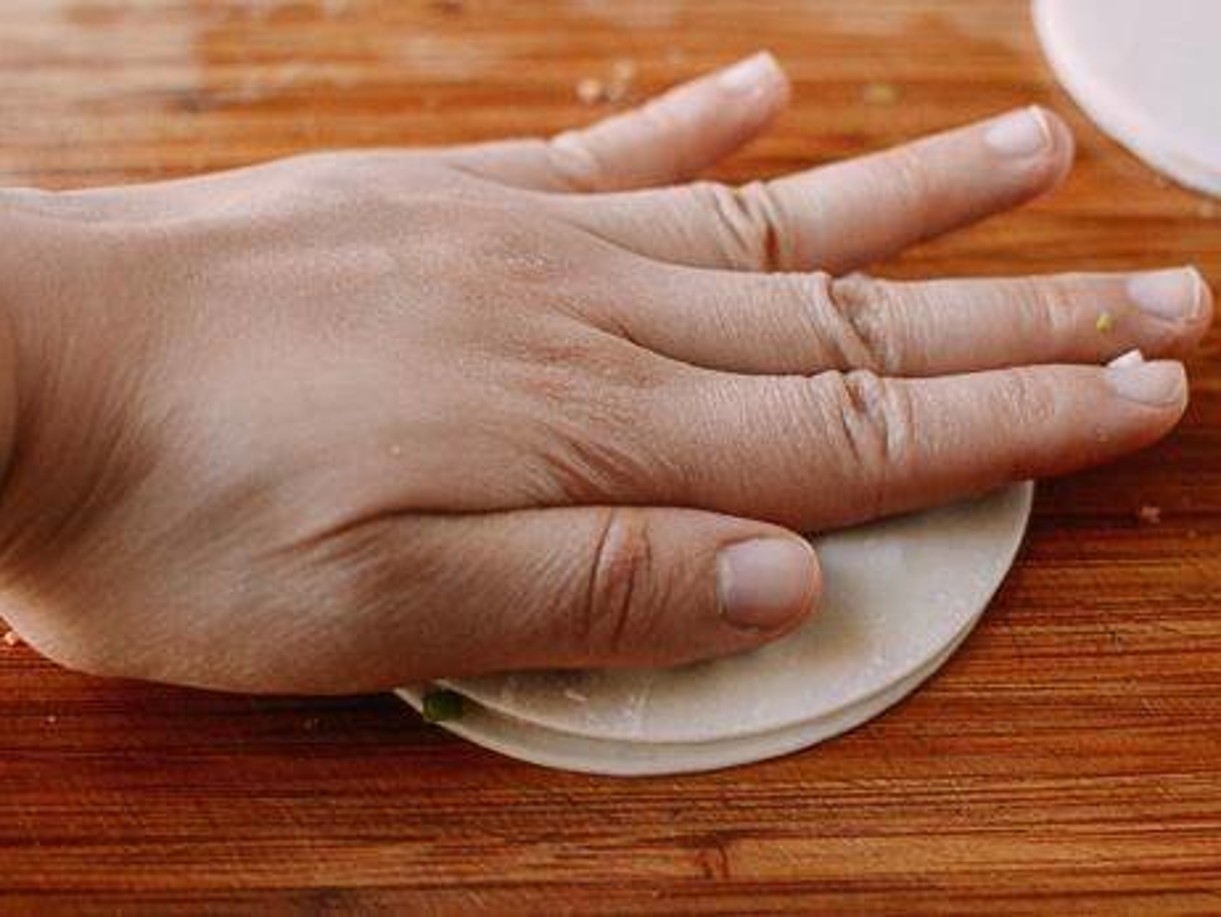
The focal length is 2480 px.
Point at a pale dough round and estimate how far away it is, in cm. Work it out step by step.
Position in the image: (786, 675)
Endpoints: (484, 743), (1013, 558)
Span in pixels = √((1013 − 484)² + (743 − 558)²) = 560 px
True span ≈ 8.0 cm
Depth = focal length × true span ÷ span in pixels = 2480 × 8.0 ÷ 560 = 35.4 cm
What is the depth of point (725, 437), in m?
0.357
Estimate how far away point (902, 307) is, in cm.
38.5
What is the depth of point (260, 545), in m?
0.327
